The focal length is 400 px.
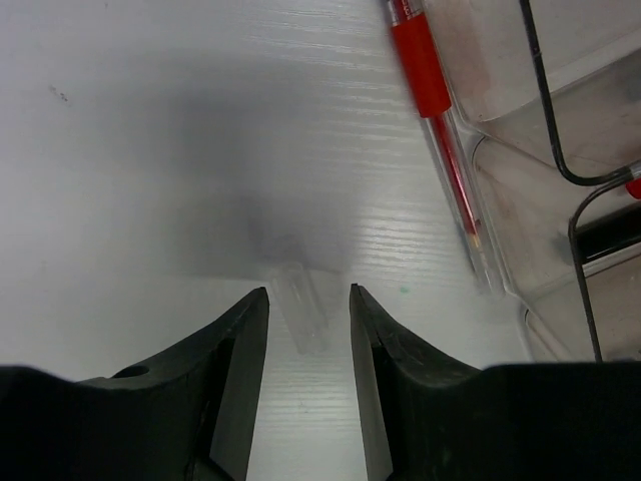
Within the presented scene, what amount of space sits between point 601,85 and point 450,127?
5.1 cm

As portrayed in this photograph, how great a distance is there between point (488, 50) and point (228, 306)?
0.133 metres

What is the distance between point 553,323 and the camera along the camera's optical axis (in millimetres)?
176

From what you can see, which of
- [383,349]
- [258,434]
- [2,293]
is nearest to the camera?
[383,349]

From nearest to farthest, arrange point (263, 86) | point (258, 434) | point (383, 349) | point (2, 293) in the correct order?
point (383, 349) < point (263, 86) < point (2, 293) < point (258, 434)

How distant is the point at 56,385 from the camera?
37mm

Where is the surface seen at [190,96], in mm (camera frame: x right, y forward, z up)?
(-43, 129, 48)

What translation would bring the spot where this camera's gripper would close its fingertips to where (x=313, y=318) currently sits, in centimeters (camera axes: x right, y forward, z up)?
(0.2, 2.3, -1.3)

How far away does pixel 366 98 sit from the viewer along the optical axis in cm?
13.3

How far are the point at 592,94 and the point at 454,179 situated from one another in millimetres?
52

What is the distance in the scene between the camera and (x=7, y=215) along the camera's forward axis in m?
0.141

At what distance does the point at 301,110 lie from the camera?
0.437 ft

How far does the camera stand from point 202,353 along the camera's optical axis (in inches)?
3.34

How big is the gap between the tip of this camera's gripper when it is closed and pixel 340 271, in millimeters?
20

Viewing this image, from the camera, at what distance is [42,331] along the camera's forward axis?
0.164 metres

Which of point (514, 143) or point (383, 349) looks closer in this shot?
point (383, 349)

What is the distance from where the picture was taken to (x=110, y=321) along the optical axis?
0.164m

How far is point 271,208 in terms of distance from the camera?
148 mm

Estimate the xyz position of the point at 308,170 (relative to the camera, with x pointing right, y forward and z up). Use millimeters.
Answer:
(-5, 143, 26)

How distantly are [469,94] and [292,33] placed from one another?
61mm

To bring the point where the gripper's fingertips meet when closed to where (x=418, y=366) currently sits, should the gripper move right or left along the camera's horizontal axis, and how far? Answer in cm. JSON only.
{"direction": "right", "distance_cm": 2.3}

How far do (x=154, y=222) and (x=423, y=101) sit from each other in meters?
0.104

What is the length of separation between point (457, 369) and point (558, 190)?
10.8 cm

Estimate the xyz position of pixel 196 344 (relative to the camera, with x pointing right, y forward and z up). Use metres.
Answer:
(-0.029, 0.091, -0.023)

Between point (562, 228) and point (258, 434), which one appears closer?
point (562, 228)

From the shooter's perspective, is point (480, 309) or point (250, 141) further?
point (480, 309)

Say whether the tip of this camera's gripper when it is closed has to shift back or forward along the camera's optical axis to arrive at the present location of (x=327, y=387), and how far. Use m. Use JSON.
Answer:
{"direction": "forward", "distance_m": 0.042}
